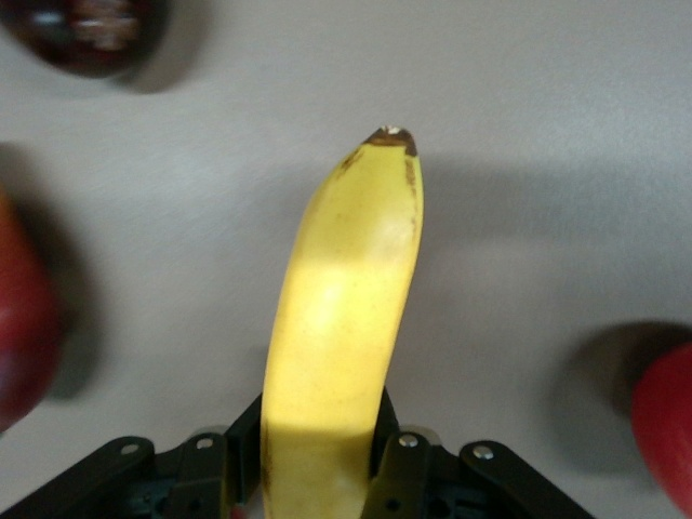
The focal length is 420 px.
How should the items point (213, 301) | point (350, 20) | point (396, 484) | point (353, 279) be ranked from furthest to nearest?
point (213, 301) > point (350, 20) > point (353, 279) > point (396, 484)

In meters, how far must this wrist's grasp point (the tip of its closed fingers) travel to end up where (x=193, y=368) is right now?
0.076

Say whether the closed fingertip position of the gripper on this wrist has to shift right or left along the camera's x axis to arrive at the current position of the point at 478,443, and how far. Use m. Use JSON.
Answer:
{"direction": "right", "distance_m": 0.046}

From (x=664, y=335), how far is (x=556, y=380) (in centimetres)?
5.2

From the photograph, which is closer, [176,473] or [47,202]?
[176,473]

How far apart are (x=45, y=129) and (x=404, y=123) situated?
158 millimetres

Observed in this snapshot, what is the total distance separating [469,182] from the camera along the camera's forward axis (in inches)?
7.18

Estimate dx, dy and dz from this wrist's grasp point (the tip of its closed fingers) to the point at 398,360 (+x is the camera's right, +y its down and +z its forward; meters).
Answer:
(0.033, -0.017, 0.034)

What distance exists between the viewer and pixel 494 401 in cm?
20.0

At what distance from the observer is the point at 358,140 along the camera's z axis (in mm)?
181

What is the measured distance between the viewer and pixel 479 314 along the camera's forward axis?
0.632 feet

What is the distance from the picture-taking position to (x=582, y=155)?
179 millimetres

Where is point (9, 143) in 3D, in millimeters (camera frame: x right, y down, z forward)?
(-151, -54, 185)

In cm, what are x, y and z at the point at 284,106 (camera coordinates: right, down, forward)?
(-2.8, -6.8, 17.9)

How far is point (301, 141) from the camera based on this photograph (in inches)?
7.15

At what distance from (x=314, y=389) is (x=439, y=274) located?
3.63 inches

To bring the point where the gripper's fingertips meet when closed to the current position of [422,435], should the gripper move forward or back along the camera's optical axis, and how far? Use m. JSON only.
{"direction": "back", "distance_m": 0.044}

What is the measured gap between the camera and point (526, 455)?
0.204 metres

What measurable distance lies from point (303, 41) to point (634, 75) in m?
0.139

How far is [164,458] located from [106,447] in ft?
0.053

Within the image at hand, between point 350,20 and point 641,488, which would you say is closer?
point 350,20

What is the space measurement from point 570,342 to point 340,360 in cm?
12.9

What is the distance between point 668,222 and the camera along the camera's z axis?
0.183 metres

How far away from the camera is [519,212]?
18.4 centimetres

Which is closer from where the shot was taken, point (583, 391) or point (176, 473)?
point (176, 473)

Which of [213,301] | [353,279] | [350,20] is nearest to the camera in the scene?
[353,279]

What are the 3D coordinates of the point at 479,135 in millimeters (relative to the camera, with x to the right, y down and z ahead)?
(56, -55, 179)
